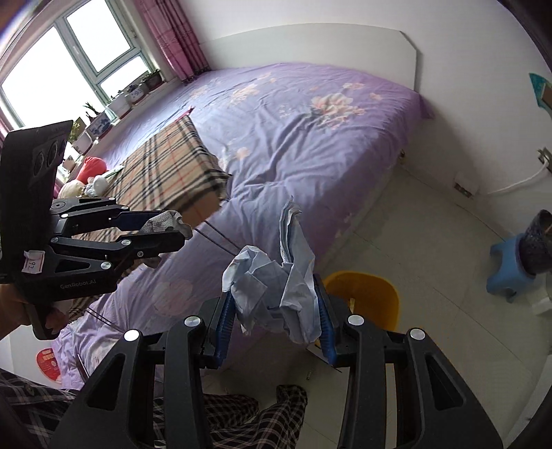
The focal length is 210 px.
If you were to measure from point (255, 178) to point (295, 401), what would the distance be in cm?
71.8

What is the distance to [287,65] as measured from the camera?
101.0cm

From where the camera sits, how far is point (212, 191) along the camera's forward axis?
0.751 ft

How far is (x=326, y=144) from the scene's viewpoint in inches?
23.27

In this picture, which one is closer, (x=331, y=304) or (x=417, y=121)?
(x=331, y=304)

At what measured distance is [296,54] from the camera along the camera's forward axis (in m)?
0.929

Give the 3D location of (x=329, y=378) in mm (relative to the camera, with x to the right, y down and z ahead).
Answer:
(207, 580, 645)

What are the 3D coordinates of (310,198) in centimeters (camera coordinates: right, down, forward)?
(8.3, -6.8, 49.9)

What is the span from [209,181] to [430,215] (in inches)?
42.64

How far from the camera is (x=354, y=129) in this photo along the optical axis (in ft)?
1.939

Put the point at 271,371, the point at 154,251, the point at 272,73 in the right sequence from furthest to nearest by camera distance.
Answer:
the point at 272,73, the point at 271,371, the point at 154,251

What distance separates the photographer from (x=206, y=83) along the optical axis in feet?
4.589

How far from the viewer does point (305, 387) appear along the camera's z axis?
25.52 inches

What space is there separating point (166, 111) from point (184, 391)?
1.821 m

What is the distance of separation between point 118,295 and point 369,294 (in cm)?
81.1

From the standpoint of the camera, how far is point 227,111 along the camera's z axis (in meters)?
0.949

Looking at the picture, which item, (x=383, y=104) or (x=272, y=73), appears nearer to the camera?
(x=383, y=104)

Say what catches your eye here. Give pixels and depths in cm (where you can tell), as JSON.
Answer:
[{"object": "wipe", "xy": [165, 221], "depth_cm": 15.7}, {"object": "blanket", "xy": [167, 167], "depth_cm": 30.0}, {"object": "crumpled white paper", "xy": [276, 286]}, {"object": "purple bed", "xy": [311, 139], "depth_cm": 63.6}, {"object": "yellow bin", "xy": [365, 297], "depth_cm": 61.6}]
